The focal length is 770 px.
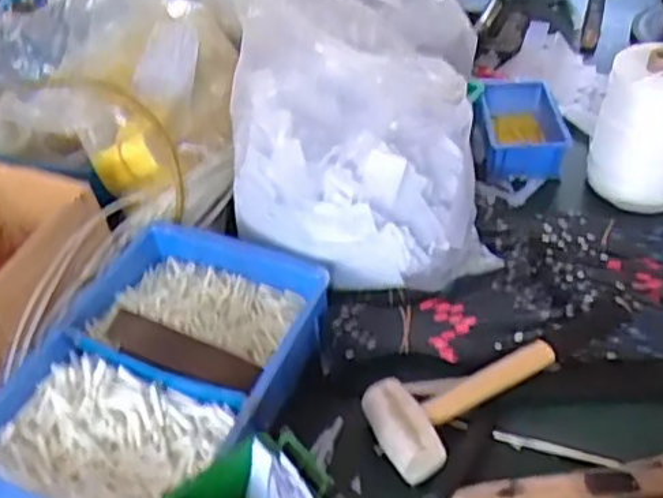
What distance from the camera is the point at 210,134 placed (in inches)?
33.52

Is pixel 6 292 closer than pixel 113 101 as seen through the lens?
Yes

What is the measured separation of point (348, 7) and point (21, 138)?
0.424 metres

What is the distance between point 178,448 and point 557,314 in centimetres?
36.2

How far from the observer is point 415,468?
63.3 centimetres

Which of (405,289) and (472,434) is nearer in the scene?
(472,434)

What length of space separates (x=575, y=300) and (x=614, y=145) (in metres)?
0.204

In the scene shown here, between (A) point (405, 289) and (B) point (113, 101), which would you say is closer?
(A) point (405, 289)

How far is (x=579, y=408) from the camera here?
0.679 m

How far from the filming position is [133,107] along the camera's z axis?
0.805m

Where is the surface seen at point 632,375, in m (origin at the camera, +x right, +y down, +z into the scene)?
(0.275, 0.116, 0.695)

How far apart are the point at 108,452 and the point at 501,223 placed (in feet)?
1.478

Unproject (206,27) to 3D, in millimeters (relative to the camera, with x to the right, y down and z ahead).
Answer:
(-146, -258, 898)

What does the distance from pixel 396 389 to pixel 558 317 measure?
178 mm

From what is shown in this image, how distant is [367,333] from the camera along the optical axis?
2.325 ft

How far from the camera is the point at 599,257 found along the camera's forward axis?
78.3 cm

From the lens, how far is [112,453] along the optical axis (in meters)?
0.634

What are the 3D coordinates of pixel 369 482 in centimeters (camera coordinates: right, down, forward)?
(3.2, 19.4, 64.7)

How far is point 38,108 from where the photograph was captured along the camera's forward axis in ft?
2.570

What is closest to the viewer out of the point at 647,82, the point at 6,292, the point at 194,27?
the point at 6,292

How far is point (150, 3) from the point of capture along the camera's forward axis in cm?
86.2

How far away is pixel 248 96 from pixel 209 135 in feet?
0.506

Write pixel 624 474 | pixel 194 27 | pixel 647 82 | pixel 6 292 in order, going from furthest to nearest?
pixel 194 27 > pixel 647 82 > pixel 6 292 > pixel 624 474
